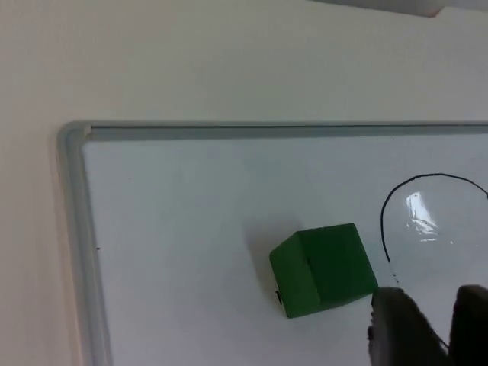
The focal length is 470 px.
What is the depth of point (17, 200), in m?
0.303
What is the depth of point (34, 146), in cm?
32.5
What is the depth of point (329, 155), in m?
0.424
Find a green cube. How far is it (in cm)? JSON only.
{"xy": [323, 268], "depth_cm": 29.9}
